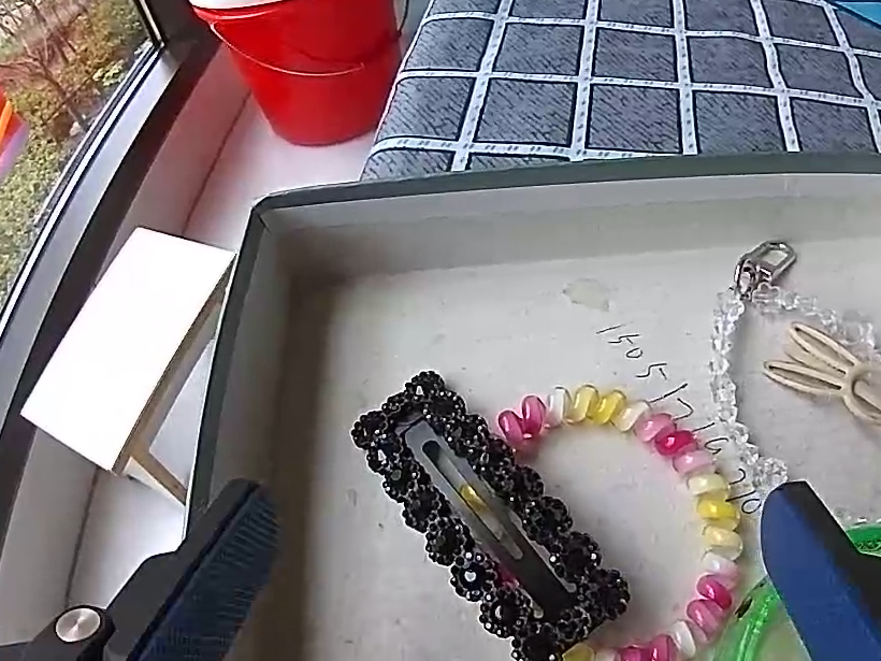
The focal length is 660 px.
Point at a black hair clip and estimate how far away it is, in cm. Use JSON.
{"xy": [489, 522], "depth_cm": 13.6}
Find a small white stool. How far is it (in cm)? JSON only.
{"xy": [113, 377], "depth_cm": 60.5}
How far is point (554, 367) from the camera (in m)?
0.173
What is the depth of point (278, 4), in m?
0.796
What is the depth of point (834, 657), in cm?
7.4
